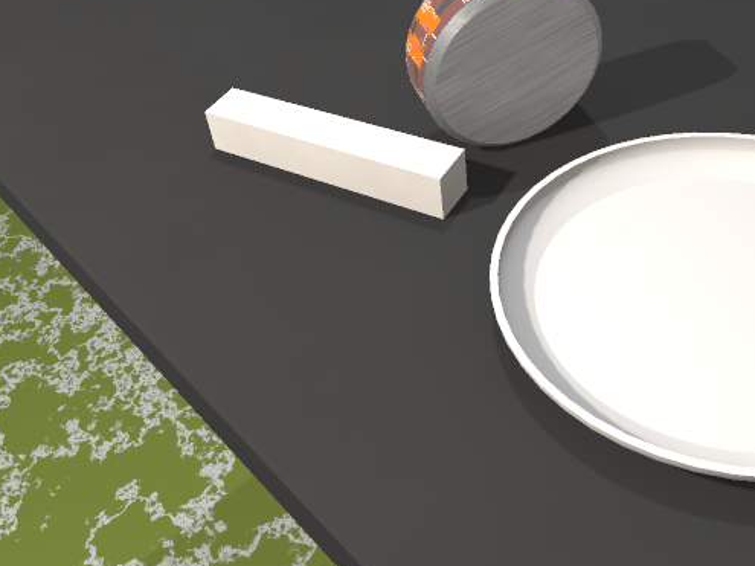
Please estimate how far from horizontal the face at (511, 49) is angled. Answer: Around 90°.
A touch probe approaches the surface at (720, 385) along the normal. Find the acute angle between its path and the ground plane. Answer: Around 90°.
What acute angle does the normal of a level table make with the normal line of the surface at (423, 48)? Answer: Around 67°.
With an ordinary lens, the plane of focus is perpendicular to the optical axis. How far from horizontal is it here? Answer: Around 45°.
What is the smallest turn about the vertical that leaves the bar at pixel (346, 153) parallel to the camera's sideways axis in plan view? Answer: Around 32°.
